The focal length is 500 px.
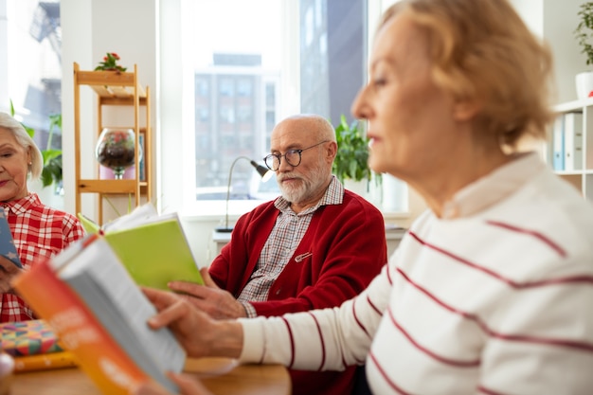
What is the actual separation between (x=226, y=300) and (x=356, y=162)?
2.66m

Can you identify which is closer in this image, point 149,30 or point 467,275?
point 467,275

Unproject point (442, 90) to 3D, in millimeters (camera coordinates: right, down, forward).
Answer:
(230, -168, 791)

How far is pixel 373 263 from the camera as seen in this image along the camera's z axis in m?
1.60

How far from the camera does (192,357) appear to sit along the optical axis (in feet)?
3.06

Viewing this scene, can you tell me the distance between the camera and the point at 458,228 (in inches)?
32.1

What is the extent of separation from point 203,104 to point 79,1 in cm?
115

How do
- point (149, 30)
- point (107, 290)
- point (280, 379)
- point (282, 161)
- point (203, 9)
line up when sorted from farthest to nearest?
1. point (203, 9)
2. point (149, 30)
3. point (282, 161)
4. point (280, 379)
5. point (107, 290)

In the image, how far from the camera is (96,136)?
3.25 metres

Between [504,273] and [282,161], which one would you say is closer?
[504,273]

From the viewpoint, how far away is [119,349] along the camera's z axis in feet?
2.07

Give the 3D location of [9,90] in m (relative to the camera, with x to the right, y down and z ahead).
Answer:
(-2.00, -0.75, 3.50)

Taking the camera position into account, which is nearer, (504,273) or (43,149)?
(504,273)

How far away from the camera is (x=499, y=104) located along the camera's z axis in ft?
2.56

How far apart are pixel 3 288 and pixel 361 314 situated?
40.7 inches

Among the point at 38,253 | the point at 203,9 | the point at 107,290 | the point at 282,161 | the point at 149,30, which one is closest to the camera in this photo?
the point at 107,290

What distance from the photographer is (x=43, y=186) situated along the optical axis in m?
3.51

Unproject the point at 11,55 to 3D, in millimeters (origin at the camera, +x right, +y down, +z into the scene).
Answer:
(-1995, -996, 3521)

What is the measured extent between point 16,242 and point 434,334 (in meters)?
1.51

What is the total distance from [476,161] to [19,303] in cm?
146

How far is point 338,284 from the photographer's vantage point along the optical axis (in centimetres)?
149

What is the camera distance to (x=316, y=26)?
13.7 ft

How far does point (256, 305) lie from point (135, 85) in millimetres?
1874
